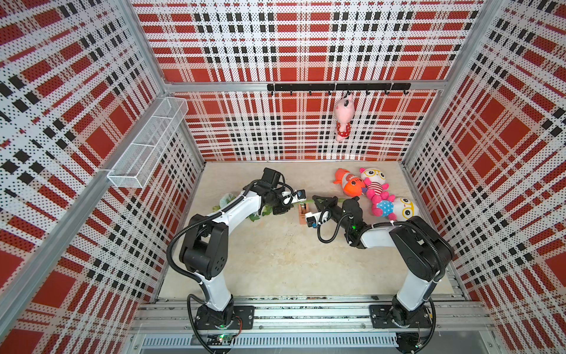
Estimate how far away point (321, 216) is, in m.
0.79
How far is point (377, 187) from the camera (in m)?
1.04
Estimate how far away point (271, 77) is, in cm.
90.5
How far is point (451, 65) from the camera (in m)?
0.87
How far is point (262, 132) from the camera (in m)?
1.14
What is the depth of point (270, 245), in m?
0.92
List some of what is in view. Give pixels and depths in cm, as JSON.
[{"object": "pink hanging plush toy", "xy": [344, 108], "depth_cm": 91.9}, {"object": "aluminium base rail", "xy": [473, 317], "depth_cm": 76.5}, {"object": "pink striped owl plush", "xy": [374, 179], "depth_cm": 106.3}, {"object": "white wire mesh basket", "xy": [167, 118], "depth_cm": 79.6}, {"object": "black hook rail", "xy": [272, 87], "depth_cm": 89.6}]
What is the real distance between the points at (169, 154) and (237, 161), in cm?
37.7
